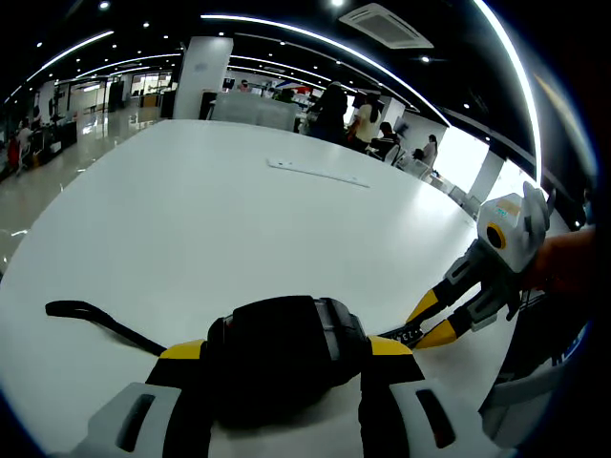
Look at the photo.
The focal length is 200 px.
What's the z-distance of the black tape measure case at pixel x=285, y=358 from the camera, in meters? Approximately 0.072 m.
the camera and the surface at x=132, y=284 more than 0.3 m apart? No.
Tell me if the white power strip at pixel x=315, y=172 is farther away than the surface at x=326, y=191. Yes.
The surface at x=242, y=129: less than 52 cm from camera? No.
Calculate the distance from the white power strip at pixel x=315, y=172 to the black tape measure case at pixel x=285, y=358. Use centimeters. I'd say 43.4 cm.
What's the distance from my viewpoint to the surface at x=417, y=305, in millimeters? 198 mm, roughly.
